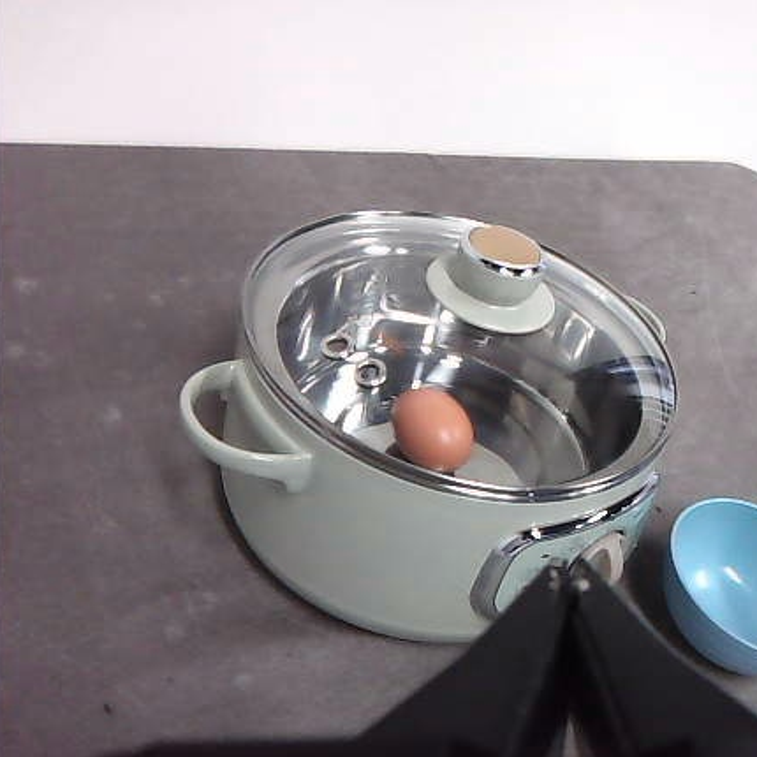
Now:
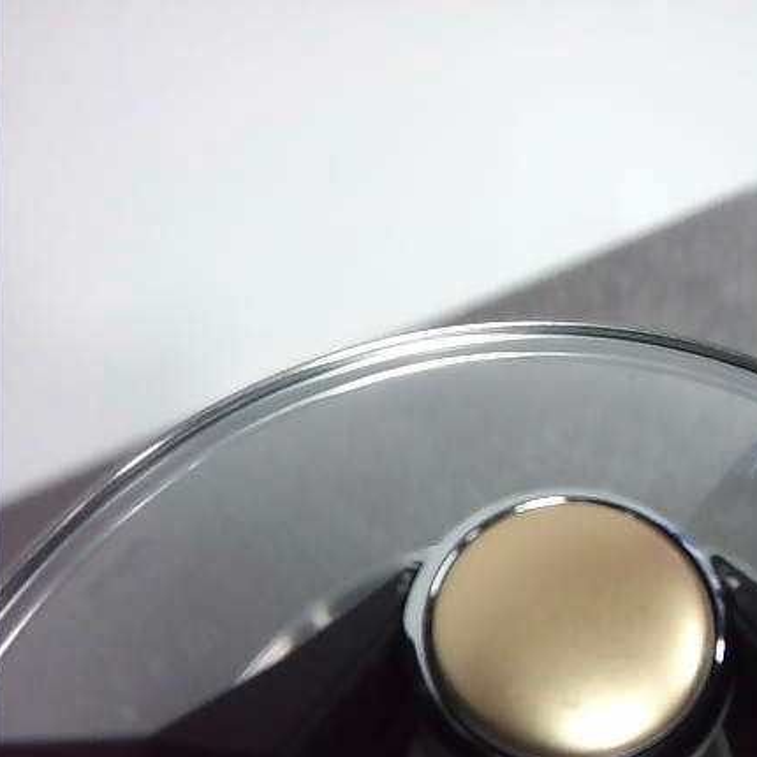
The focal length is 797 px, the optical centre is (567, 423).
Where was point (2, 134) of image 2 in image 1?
out of view
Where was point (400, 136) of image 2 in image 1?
out of view
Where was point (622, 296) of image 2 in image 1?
[603, 193]
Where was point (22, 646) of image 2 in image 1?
out of view
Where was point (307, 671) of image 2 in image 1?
on the gripper
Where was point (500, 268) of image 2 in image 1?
[513, 134]
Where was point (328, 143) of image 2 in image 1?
out of view
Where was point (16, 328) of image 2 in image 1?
out of view
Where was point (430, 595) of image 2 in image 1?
moved
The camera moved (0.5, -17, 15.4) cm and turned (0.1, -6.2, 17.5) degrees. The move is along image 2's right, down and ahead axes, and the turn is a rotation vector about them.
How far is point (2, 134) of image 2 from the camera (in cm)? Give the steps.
Match in image 1: out of view, so can't triangulate
Estimated depth ≈ 49.3 cm
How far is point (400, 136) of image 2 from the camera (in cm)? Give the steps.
Match in image 1: out of view, so can't triangulate
Estimated depth ≈ 67.8 cm
